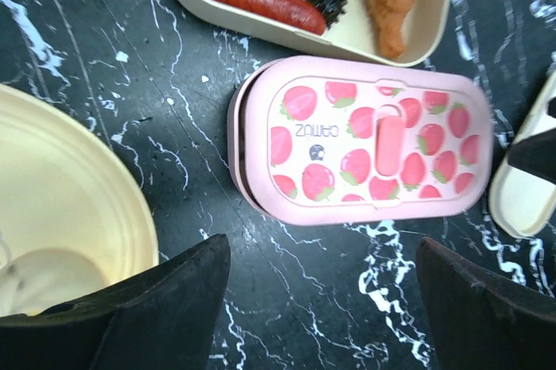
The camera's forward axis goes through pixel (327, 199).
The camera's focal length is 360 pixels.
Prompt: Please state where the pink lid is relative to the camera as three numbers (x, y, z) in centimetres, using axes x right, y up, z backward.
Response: (2.7, 4.0, -23.1)

